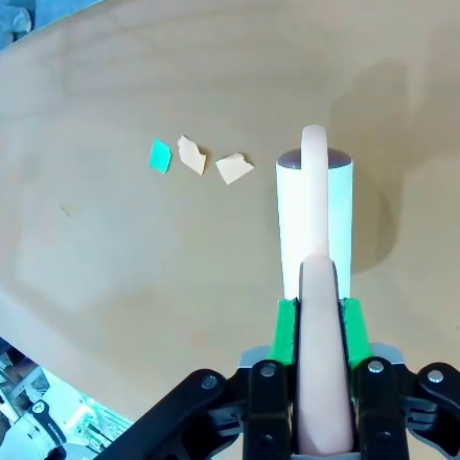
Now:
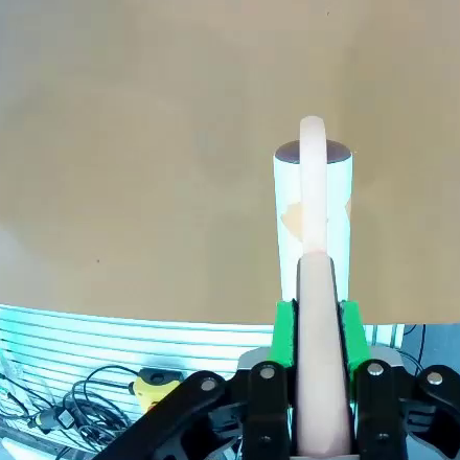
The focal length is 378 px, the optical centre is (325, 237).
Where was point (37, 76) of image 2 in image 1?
[140, 278]
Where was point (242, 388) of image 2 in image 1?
on the gripper
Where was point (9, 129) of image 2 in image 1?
[116, 306]
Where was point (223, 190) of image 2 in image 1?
hidden
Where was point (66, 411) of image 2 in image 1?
out of view
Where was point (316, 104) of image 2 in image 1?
hidden
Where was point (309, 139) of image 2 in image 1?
moved
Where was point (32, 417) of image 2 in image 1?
out of view
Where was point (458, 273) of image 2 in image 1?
out of view
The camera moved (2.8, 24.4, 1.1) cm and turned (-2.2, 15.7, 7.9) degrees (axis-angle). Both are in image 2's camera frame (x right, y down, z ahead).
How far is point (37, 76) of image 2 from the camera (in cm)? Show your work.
In image 1: (140, 278)
Lens distortion: too large to triangulate
Estimated depth ≈ 30.2 cm
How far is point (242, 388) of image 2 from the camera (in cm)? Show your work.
In image 1: it moves with the camera, so can't triangulate
Estimated depth ≈ 11.5 cm
